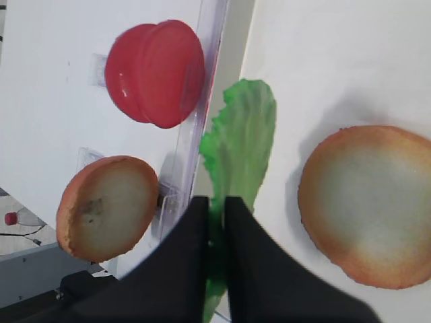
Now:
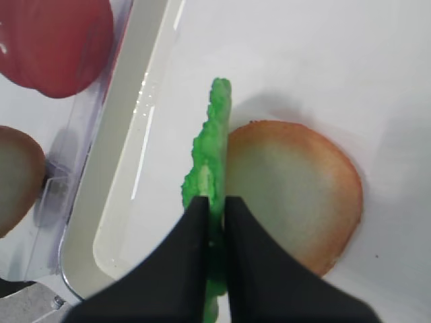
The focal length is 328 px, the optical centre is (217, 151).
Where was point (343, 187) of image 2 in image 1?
out of view
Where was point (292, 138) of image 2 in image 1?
[385, 139]
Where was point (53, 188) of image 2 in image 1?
[168, 204]
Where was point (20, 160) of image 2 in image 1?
[140, 183]
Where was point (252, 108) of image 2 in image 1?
[339, 115]
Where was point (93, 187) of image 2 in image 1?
hidden
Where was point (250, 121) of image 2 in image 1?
[340, 128]
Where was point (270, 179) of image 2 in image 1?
[366, 181]
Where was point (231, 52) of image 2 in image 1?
[313, 66]
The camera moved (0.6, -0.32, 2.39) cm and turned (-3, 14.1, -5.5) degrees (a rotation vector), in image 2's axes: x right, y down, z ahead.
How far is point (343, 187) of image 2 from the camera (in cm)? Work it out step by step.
Same point in image 1: out of view, so can't triangulate
Depth ≈ 17.9 cm
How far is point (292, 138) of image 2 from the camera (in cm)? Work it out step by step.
Same point in image 1: (385, 139)
Lens distortion: small
Without the rotation = (385, 139) rotated by (3, -14.1, 5.5) degrees = (294, 135)
Parallax in y = 135 - 138 = -3 px, too small to triangulate
Depth ≈ 18.9 cm
